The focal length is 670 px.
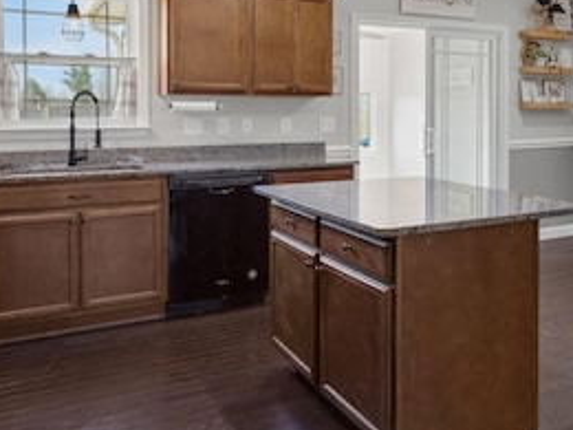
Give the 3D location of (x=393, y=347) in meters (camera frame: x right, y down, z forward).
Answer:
(0.38, 0.45, 2.36)

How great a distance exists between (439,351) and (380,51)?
4.77 metres

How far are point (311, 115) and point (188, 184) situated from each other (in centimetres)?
133

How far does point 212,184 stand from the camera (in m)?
4.48

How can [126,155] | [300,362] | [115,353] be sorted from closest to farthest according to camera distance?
[300,362] → [115,353] → [126,155]

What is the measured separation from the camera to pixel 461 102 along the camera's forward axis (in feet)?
19.7

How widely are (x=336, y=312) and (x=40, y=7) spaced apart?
3.15 m

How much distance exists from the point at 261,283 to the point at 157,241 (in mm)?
734

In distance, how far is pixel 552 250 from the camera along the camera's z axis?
5.80 m

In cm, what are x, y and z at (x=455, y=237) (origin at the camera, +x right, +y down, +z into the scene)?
(61, 8, 236)

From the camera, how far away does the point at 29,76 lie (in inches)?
186

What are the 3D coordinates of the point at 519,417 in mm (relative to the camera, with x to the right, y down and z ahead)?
(897, 776, 2555)

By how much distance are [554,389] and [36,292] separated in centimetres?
290

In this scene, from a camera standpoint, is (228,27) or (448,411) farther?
(228,27)

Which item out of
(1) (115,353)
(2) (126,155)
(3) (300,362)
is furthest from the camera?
(2) (126,155)

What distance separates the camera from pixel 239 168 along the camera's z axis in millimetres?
4520

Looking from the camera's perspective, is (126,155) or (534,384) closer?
(534,384)

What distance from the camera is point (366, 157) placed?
693 centimetres

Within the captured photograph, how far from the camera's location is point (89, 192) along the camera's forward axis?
14.0 ft

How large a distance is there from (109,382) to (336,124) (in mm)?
2628

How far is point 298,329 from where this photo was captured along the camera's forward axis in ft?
10.5

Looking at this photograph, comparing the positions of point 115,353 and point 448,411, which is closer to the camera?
point 448,411

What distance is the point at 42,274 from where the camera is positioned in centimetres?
426
